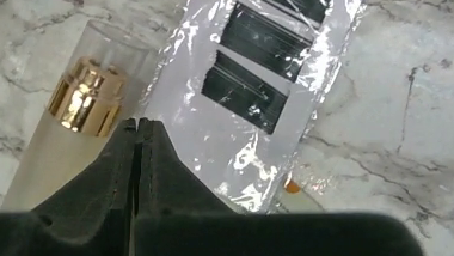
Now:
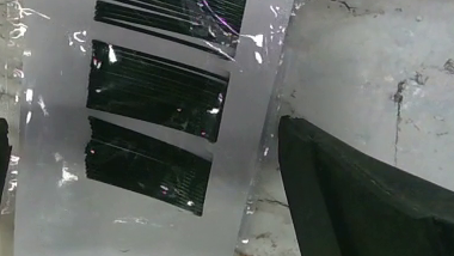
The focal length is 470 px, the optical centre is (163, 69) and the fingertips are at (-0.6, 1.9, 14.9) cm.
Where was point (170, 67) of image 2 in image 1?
[278, 29]
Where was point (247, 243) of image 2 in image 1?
[295, 169]
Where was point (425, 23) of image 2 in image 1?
[433, 33]
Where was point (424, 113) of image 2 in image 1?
[426, 91]
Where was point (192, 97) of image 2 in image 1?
[286, 50]
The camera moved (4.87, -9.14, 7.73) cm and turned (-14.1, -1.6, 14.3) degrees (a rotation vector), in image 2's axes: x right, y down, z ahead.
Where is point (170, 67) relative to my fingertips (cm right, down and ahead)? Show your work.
In image 1: (278, 29)
Lens distortion: small
With the camera's turn undone = (278, 29) rotated by (14.1, 1.6, -14.3) degrees = (270, -124)
Shift in y = -124 - 67 = -191 px
Pixels from centre = -124 - 69 = -193 px
Depth = (focal length * move down - pixels from centre * move ahead) / shift = (470 * (-9.14) - (-193) * 7.73) / (-191) = (-4295.8 - (-1491.89)) / (-191) = -2803.91 / (-191) = 14.7 cm
Right of the camera = (x - centre x) * depth / focal length = (170 - 163) * 14.7 / 470 = 0.2 cm
Down from the camera = (y - centre y) * depth / focal length = (67 - 69) * 14.7 / 470 = -0.1 cm
Offset = (right, down, depth) - fingertips = (0.2, -0.1, 14.7) - (-0.6, 1.9, 14.9) = (0.8, -2.0, -0.2) cm
Would the fingertips close on that exact spot? maybe
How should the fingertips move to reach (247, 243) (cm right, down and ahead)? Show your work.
In image 1: (295, 169)
Lens distortion: small
With the camera's turn undone = (295, 169) rotated by (14.1, 1.6, -14.3) degrees = (314, 16)
Shift in y = 16 - 243 = -227 px
Pixels from centre = 16 - 69 = -53 px
Depth = (focal length * move down - pixels from centre * move ahead) / shift = (470 * (-9.14) - (-53) * 7.73) / (-227) = (-4295.8 - (-409.69)) / (-227) = -3886.11 / (-227) = 17.1 cm
Right of the camera = (x - centre x) * depth / focal length = (247 - 163) * 17.1 / 470 = 3.1 cm
Down from the camera = (y - centre y) * depth / focal length = (243 - 69) * 17.1 / 470 = 6.3 cm
Offset = (right, down, depth) - fingertips = (3.1, 6.3, 17.1) - (-0.6, 1.9, 14.9) = (3.7, 4.4, 2.2) cm
Would the fingertips close on that exact spot? no
